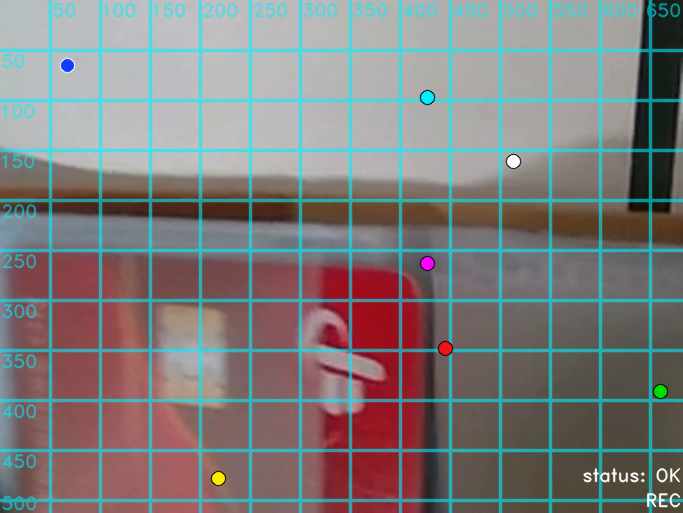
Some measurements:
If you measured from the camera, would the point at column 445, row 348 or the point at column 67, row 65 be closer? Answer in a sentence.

Looking at the point at column 445, row 348 and the point at column 67, row 65, the camera sits closer to the point at column 445, row 348.

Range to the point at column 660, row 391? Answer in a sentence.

The distance from the camera to the point at column 660, row 391 comes out to 3.5 inches.

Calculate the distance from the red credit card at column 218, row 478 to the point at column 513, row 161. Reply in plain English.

Straight-line distance, the red credit card at column 218, row 478 to the point at column 513, row 161: 1.8 inches.

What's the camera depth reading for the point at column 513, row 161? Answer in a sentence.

The camera sees the point at column 513, row 161 at a depth of 3.9 inches.

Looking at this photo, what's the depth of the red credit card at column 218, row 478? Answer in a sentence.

From the viewpoint of this photo, the red credit card at column 218, row 478 is 4.3 inches away.

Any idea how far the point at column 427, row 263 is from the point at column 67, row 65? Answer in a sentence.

Measured point to point, the point at column 427, row 263 and the point at column 67, row 65 are 2.1 inches apart.

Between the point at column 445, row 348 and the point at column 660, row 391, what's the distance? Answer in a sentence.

The distance separating the point at column 445, row 348 and the point at column 660, row 391 is roughly 0.8 inches.

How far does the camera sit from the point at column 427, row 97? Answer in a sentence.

Along the camera's viewing axis, the point at column 427, row 97 is 4.0 inches out.

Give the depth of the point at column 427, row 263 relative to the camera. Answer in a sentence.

The range from the camera to the point at column 427, row 263 is 3.9 inches.

